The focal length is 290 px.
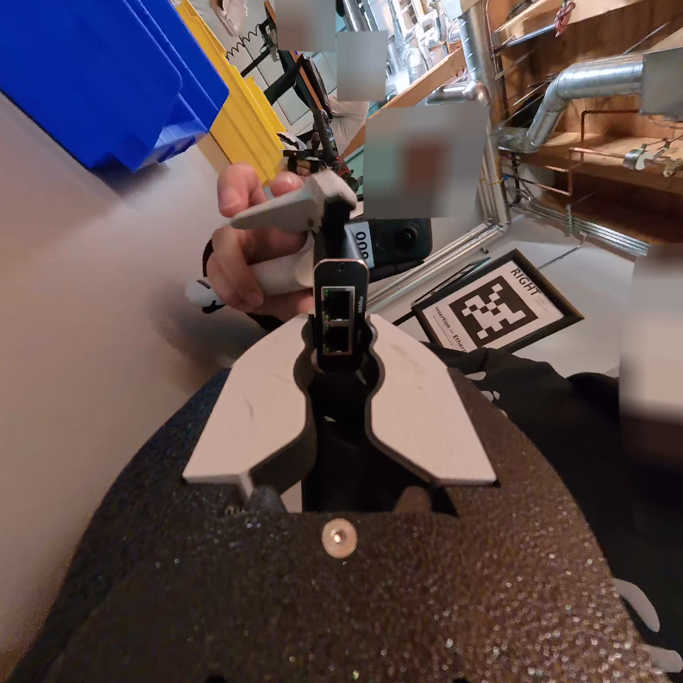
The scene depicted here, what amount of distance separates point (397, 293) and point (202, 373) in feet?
13.51

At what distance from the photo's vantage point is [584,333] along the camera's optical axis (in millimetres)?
2700

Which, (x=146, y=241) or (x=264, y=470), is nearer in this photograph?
(x=264, y=470)

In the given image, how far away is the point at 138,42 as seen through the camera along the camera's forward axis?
0.17 m

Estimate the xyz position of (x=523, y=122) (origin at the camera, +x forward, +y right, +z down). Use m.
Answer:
(3.267, 2.074, -2.492)

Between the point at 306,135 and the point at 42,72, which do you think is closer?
the point at 42,72

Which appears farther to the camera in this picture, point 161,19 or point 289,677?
point 161,19

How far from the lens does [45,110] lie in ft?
0.63

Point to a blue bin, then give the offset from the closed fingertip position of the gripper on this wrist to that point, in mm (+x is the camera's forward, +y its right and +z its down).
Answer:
(111,81), offset (42, -148, -157)

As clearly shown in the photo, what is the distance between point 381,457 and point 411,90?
4.35 m

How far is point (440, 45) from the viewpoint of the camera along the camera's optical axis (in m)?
3.47

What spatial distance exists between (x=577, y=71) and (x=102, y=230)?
3101 millimetres

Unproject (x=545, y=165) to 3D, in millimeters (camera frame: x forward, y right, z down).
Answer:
(3063, 2181, -1884)

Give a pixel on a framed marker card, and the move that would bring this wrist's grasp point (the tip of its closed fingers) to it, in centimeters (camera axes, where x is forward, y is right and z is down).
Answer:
[495,306], offset (59.4, 39.6, -7.8)

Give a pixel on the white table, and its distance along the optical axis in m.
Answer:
(74, 295), 0.160 m

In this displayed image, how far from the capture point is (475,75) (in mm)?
2895

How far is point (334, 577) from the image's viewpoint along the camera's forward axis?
4.5cm

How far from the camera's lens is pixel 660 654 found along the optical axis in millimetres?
198

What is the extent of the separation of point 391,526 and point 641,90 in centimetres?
279.3

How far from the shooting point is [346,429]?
375 mm
